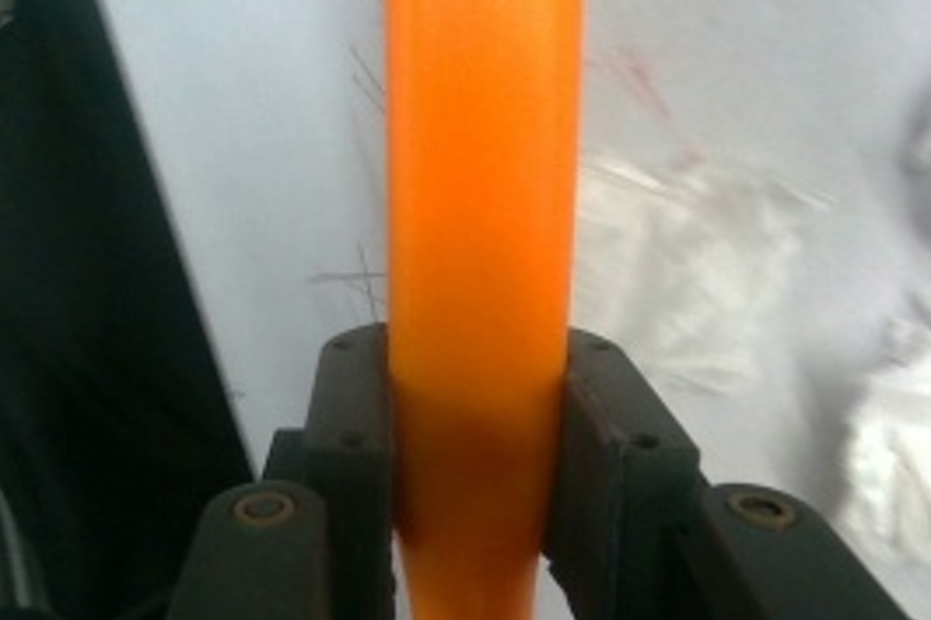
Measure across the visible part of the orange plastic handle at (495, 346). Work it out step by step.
Physical span ≈ 2.0 cm
Edges: (390, 346), (565, 346)
Span in the image = 565 - 390 = 175 px
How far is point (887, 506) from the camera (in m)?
0.144
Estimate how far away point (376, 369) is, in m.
0.095
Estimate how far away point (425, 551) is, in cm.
9.3
